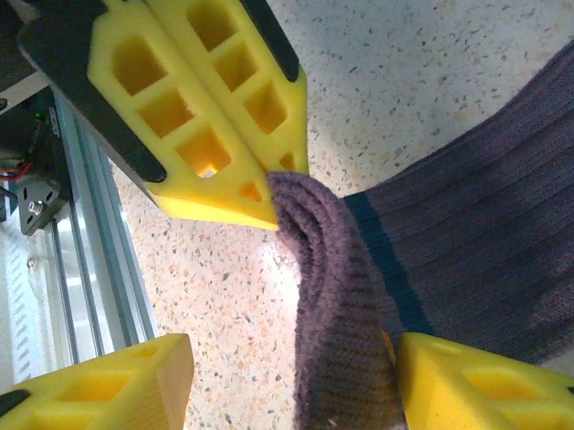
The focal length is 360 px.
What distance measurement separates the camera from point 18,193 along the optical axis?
0.36 m

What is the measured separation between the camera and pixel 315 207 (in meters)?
0.09

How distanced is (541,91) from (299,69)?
0.11m

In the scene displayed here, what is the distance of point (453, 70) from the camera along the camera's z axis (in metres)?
0.16

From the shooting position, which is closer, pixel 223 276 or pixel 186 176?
pixel 186 176

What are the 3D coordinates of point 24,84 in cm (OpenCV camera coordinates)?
(-7.9, -3.9, 10.7)

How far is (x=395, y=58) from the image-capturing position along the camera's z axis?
0.18m

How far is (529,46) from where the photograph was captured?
0.14 meters

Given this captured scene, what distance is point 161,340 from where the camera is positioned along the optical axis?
85mm

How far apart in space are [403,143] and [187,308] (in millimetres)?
152

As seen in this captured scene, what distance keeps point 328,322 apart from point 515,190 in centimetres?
10.2

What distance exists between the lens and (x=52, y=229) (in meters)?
0.33

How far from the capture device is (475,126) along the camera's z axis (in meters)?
0.15

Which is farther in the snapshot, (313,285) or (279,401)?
(279,401)

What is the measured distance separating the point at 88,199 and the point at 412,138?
10.53 inches

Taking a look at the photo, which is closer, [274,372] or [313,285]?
[313,285]

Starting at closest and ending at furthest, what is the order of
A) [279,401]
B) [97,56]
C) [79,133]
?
[97,56]
[279,401]
[79,133]

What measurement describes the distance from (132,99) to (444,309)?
0.422 ft

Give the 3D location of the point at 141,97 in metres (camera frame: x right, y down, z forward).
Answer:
(-0.031, -0.025, 0.077)

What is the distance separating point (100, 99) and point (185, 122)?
0.02 metres

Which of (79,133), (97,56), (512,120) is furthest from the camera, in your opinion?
(79,133)

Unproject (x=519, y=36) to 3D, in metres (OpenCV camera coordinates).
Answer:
(0.097, -0.074, 0.147)

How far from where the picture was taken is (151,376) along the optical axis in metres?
0.07
